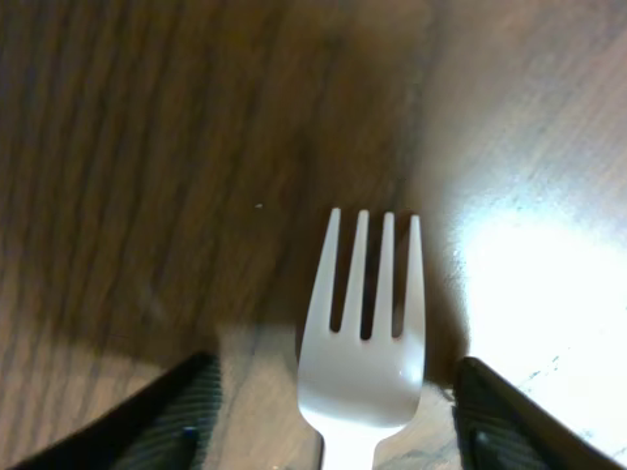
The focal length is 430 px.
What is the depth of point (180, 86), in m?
0.07
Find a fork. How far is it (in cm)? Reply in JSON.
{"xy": [359, 374], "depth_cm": 9.3}
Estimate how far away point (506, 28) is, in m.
0.07
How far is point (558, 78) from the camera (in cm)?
7.3
